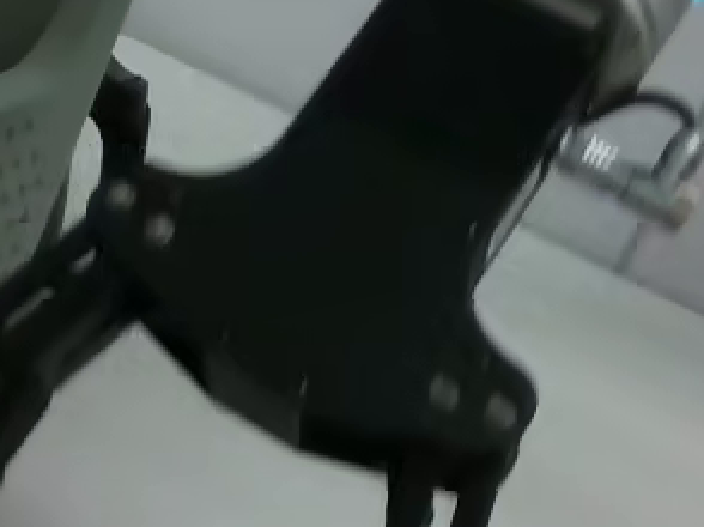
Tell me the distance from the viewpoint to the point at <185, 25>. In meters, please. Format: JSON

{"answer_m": 1.007}

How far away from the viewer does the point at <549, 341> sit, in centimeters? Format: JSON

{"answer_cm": 78.7}

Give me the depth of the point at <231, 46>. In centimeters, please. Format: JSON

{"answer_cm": 100.0}

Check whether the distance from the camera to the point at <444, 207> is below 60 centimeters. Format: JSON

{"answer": true}

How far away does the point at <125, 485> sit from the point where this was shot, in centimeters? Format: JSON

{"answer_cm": 49.3}

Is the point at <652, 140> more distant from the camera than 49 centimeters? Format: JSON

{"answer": true}

